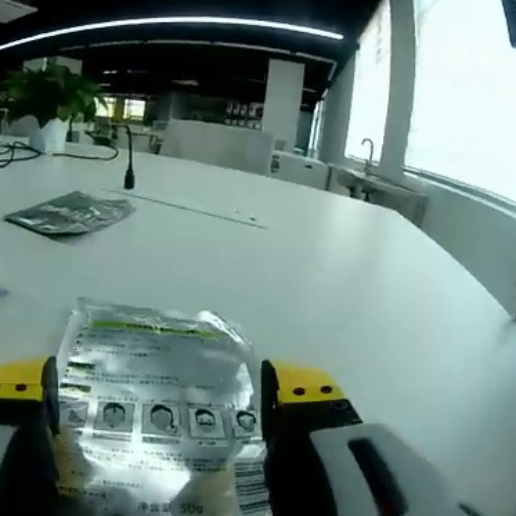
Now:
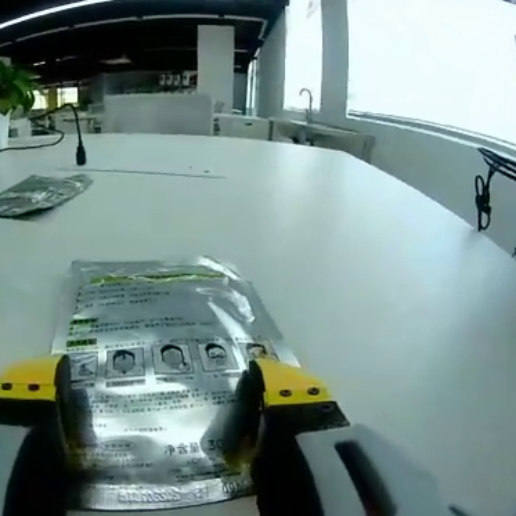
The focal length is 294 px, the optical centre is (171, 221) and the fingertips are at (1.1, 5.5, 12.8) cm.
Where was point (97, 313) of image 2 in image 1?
[95, 359]
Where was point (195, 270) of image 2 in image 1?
[200, 327]
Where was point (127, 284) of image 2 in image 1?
[130, 332]
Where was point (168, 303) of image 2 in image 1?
[166, 361]
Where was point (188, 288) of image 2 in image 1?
[189, 346]
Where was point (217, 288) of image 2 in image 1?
[218, 350]
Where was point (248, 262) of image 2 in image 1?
[263, 321]
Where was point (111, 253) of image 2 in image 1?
[123, 295]
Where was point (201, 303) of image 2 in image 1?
[199, 365]
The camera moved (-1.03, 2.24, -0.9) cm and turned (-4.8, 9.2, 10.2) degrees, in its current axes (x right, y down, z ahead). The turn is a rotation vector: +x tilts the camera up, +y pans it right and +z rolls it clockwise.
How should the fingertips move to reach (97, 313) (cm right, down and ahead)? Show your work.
Match in image 1: (95, 359)
Lens distortion: too large to triangulate
Estimated depth ≈ 14.7 cm
Right of the camera ≈ -3.9 cm
Down from the camera ≈ 4.9 cm
From the fingertips = (right, down, depth) - fingertips = (-3.9, 4.9, 14.7) - (1.1, 5.5, 12.8) = (-5.0, -0.6, 1.9) cm
Between the fingers? no
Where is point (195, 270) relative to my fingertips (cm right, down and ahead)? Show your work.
Match in image 1: (200, 327)
Lens distortion: too large to triangulate
Estimated depth ≈ 18.8 cm
Right of the camera = (x - centre x) × depth / focal length = (195 - 171) × 18.8 / 294 = 1.5 cm
Down from the camera = (y - centre y) × depth / focal length = (270 - 221) × 18.8 / 294 = 3.1 cm
From the fingertips = (right, down, depth) - fingertips = (1.5, 3.1, 18.8) - (1.1, 5.5, 12.8) = (0.4, -2.4, 6.0) cm
Between the fingers? no
